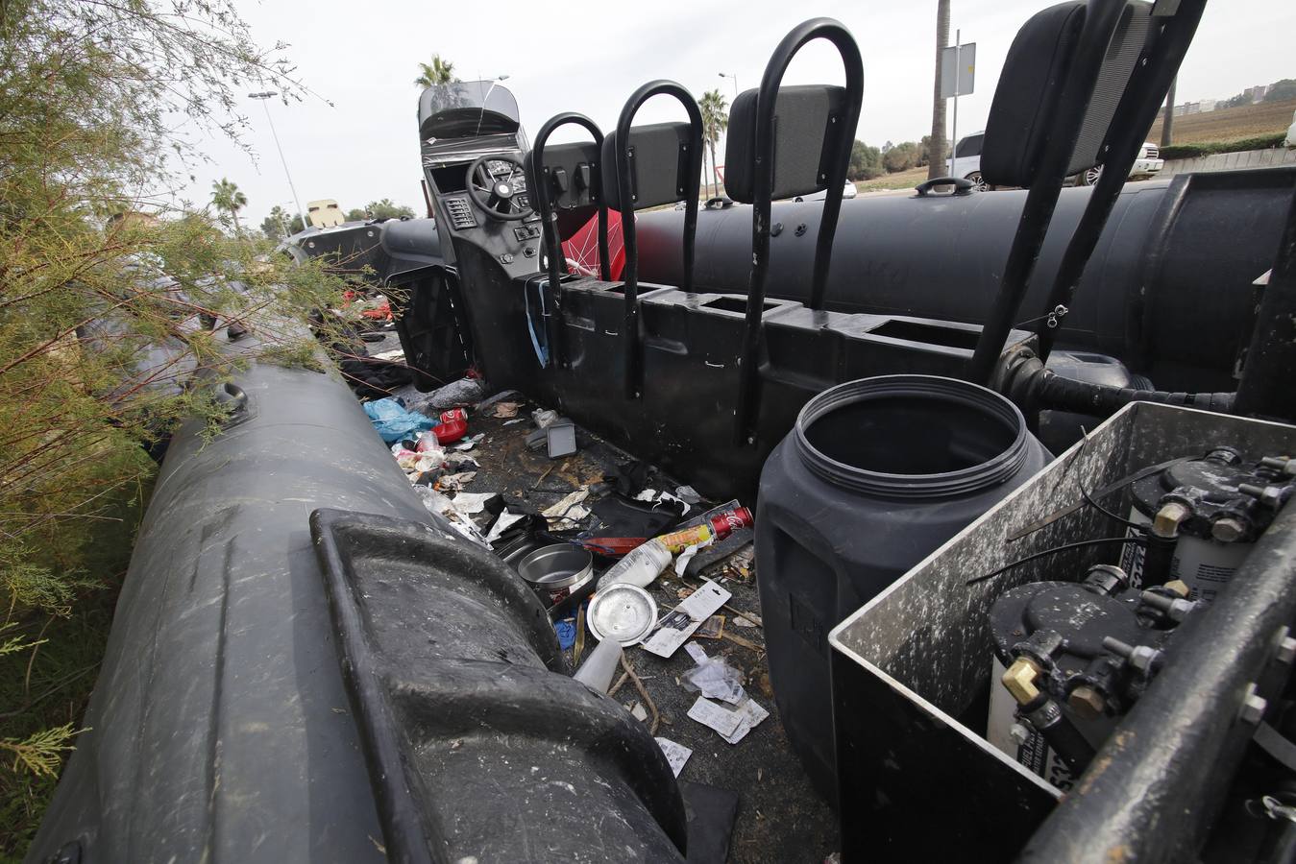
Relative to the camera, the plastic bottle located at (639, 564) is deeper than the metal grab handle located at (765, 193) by 1.2 ft.
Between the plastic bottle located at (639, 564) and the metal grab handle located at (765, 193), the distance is 3.2 ft.
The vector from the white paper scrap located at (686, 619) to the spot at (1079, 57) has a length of 4.4 ft.
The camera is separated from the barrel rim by 3.3 ft.
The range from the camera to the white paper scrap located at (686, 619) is 5.7 ft.
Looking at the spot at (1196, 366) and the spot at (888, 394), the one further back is the spot at (1196, 366).
